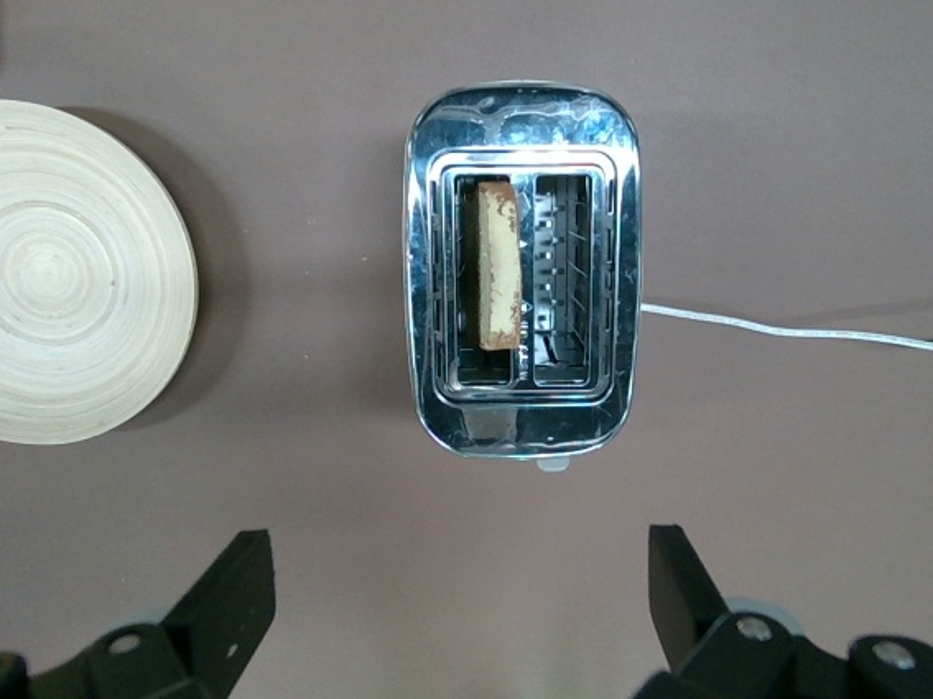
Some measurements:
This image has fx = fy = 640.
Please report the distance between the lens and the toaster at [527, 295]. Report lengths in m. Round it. 0.42
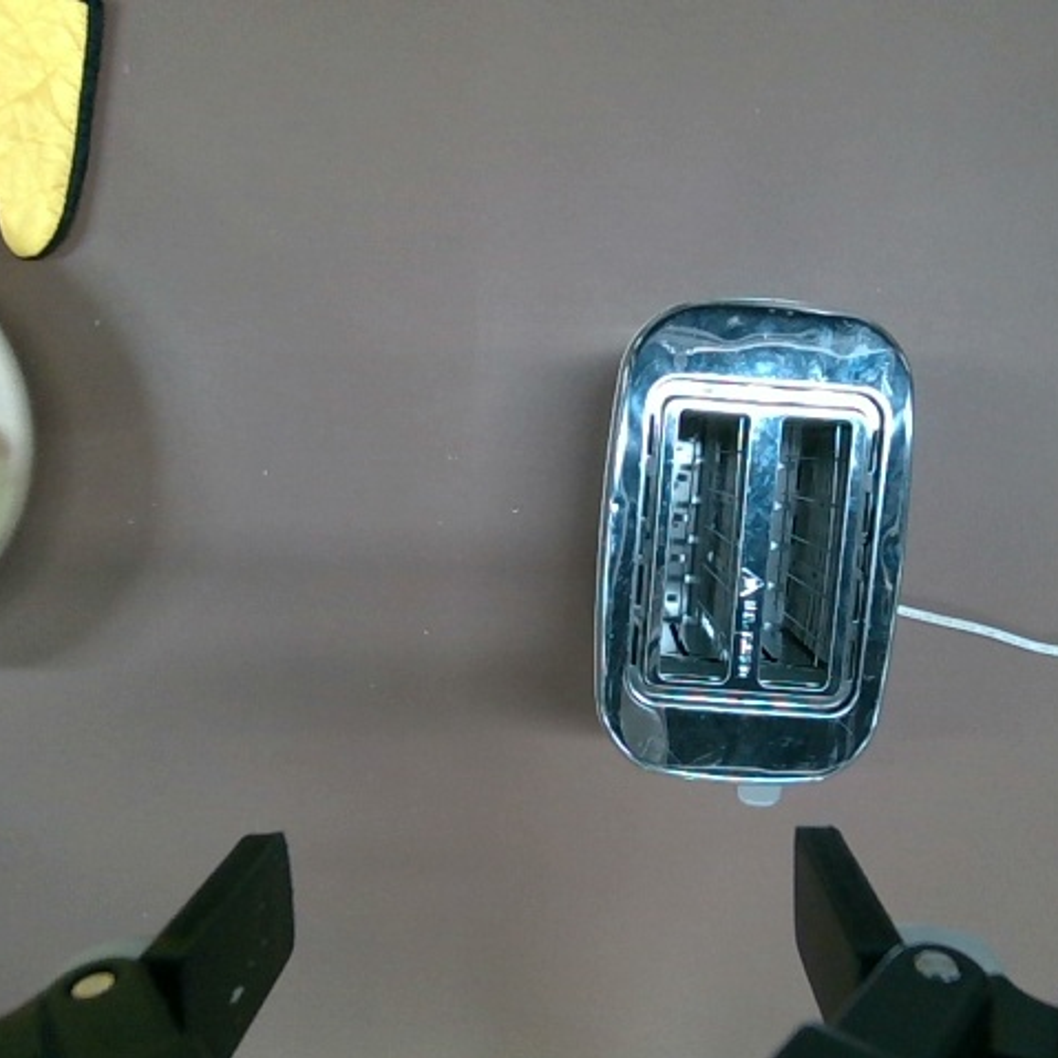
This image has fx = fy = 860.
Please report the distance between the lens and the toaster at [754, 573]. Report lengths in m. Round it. 0.44
